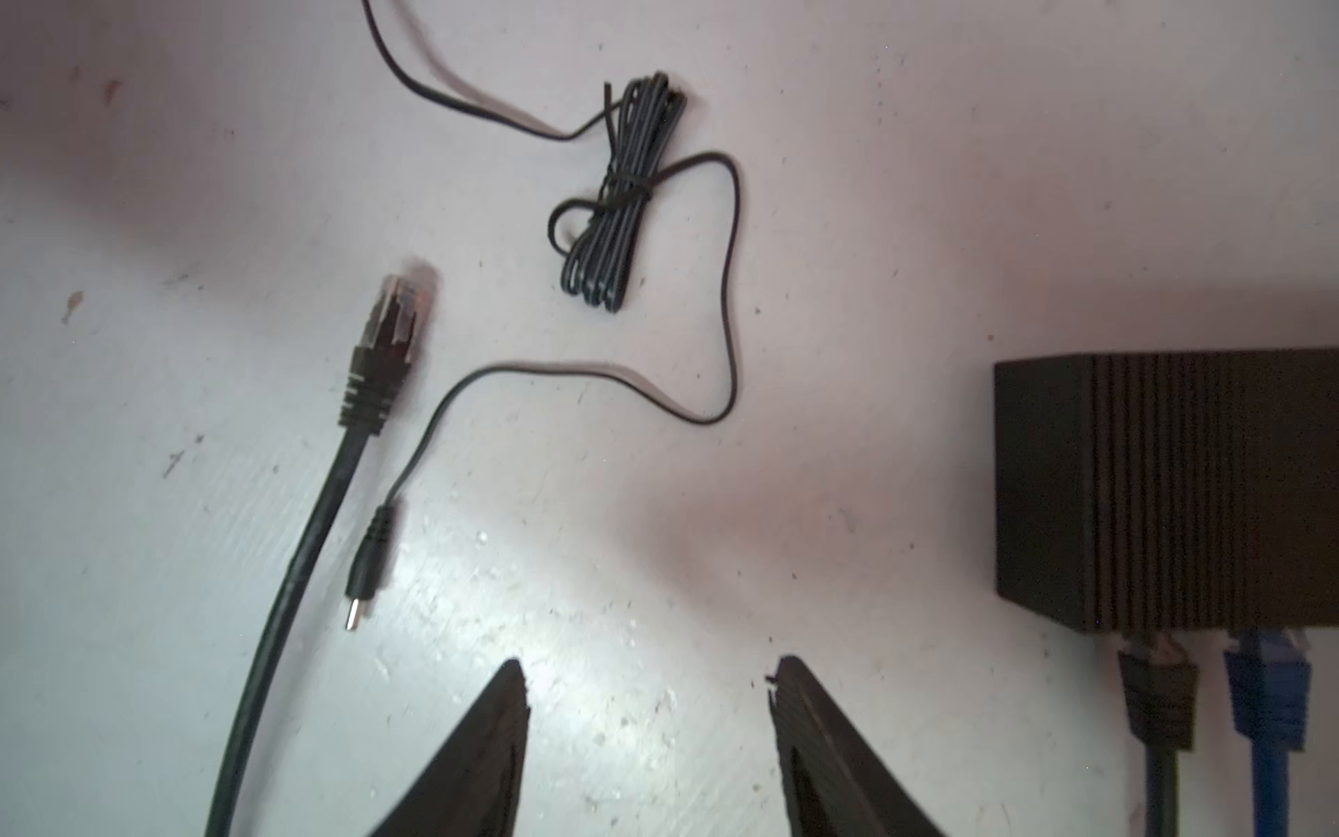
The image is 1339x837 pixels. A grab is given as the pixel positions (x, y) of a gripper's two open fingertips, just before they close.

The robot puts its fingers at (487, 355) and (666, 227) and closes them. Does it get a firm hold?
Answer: No

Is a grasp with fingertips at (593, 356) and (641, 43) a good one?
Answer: Yes

